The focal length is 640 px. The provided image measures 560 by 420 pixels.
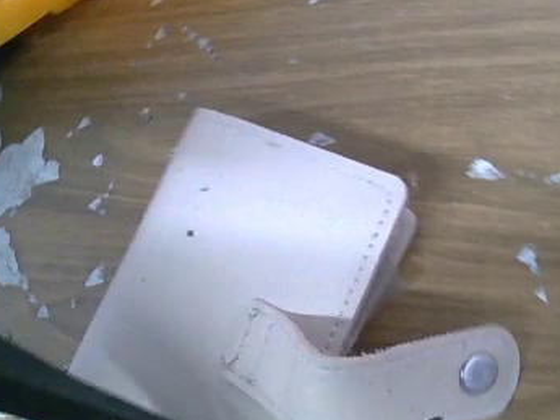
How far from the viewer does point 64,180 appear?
23.5 cm

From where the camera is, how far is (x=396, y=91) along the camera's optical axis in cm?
18.1

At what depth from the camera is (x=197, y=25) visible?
22.5 centimetres

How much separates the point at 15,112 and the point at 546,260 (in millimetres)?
207

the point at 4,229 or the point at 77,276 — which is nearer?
the point at 77,276

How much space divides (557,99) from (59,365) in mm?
173

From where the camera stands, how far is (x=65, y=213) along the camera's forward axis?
230 mm

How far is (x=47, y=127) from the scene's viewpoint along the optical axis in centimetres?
24.7

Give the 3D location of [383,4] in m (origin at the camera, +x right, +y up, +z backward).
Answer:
(0.031, 0.061, -0.191)

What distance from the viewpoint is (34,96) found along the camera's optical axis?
0.255 meters

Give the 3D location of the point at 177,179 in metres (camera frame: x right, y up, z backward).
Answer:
(-0.029, 0.009, -0.186)

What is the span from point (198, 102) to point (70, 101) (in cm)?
6.0

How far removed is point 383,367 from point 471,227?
0.046m

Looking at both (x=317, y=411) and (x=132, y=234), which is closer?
(x=317, y=411)

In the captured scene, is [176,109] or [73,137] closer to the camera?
[176,109]

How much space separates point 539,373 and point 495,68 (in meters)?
0.081

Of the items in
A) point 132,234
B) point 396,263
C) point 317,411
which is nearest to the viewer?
point 317,411

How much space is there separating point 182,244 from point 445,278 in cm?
7.2

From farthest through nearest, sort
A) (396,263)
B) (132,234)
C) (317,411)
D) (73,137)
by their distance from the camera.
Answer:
(73,137) > (132,234) > (396,263) > (317,411)

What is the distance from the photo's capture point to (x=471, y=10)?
177 millimetres

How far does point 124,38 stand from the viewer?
240 mm

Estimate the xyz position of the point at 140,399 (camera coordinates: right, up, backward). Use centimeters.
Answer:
(-3.9, -5.4, -17.9)

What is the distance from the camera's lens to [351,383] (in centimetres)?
13.9
